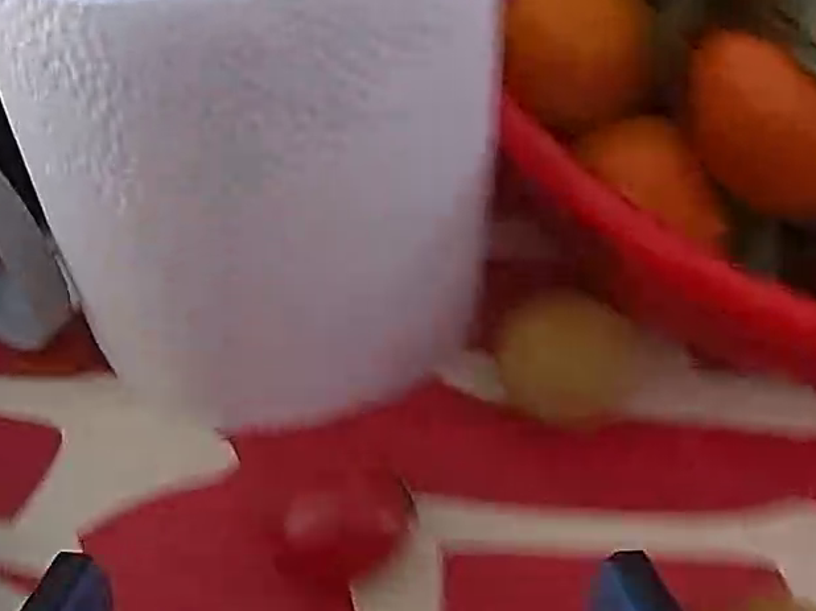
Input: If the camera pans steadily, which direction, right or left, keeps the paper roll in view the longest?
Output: left
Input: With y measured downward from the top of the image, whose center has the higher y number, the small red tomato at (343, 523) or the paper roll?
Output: the small red tomato
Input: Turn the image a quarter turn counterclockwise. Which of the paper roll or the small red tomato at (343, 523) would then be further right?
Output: the small red tomato
